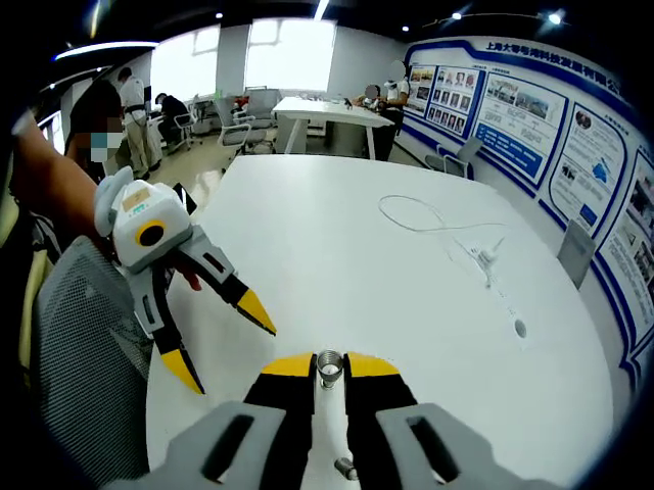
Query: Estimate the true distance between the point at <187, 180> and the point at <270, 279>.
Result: Around 2.589 m.
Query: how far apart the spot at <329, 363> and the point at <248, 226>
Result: Around 0.326 m.
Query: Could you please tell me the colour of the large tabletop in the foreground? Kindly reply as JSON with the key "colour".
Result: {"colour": "white"}
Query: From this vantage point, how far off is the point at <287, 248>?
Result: Around 0.350 m.
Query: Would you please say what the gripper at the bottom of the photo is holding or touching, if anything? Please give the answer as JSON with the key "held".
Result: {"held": "a small silvery metallic cylindrical object"}
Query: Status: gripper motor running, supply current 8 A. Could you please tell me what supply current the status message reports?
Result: The reported supply current is 8 A.
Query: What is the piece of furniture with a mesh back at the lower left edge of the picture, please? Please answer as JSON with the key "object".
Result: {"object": "chair"}
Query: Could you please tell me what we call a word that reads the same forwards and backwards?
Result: A palindrome
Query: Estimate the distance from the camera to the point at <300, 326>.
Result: Around 0.256 m.
